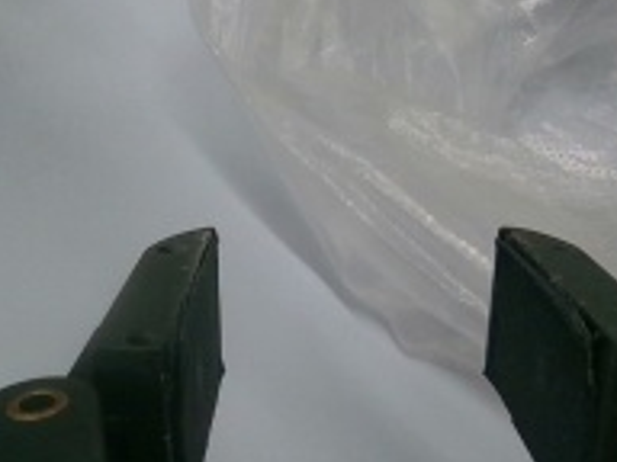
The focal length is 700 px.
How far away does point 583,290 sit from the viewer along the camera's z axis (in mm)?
83

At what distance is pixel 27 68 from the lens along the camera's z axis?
0.26 metres

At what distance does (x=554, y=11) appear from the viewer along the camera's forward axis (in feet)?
0.63

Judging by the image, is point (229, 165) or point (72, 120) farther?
point (72, 120)

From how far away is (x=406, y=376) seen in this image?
0.574ft

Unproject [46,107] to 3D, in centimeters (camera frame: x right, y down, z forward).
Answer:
(-9.3, -4.4, 25.2)

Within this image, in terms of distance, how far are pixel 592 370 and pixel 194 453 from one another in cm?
4.6

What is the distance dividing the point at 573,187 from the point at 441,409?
0.06m

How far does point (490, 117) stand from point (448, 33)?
0.03m

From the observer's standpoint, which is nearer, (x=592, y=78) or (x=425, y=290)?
(x=425, y=290)

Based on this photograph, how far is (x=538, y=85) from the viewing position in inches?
8.23

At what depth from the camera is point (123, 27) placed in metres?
0.27

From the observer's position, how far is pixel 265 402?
0.18 m

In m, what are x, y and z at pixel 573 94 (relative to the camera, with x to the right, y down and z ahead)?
(0.078, -0.040, 0.207)

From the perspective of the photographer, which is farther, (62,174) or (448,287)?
(62,174)

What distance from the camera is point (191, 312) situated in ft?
0.28

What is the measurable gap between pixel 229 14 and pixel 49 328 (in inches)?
4.07

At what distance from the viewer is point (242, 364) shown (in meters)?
0.19

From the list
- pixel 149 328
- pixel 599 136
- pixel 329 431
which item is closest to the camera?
pixel 149 328

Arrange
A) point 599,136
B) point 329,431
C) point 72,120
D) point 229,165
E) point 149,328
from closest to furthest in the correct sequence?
point 149,328
point 329,431
point 599,136
point 229,165
point 72,120

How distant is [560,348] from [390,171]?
12.1 cm

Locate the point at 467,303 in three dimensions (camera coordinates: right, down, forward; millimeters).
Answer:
(41, 19, 181)

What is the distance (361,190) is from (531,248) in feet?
0.35
